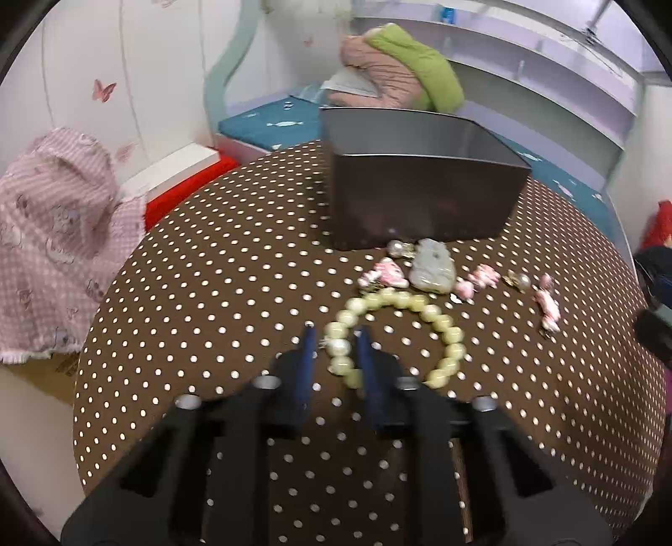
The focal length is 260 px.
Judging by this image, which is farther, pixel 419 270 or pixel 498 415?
pixel 419 270

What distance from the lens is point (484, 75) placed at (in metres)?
1.00

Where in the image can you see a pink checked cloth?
(55, 235)

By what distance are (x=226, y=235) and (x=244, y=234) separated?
0.048 feet

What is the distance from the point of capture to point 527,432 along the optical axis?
0.291 ft

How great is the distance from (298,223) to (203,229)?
7.7 cm

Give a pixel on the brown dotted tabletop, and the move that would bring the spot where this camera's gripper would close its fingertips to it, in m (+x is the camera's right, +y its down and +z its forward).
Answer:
[219, 269], offset (-0.077, -0.036, 0.028)

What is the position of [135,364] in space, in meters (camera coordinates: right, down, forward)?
(-0.119, 0.056, 0.111)

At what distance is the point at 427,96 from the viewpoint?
0.98m

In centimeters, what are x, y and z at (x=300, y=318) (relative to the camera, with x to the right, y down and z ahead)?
(-1.9, 2.6, 13.7)

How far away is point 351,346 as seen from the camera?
12.8 cm

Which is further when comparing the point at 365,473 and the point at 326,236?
the point at 326,236

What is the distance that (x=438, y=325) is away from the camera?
0.13 m

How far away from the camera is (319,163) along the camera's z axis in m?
0.24

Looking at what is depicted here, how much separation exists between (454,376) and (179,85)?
4.686 feet

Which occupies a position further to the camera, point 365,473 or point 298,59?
point 298,59

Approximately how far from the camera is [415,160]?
0.12m

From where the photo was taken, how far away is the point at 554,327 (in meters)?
0.12

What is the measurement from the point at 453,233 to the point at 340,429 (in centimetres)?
14.7

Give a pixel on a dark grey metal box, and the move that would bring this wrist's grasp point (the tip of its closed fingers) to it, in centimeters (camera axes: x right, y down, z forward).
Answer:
[420, 202], offset (5.1, -7.6, 1.5)

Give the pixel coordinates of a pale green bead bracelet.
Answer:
(424, 313)

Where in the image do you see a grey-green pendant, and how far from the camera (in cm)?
(433, 267), 15.2 cm
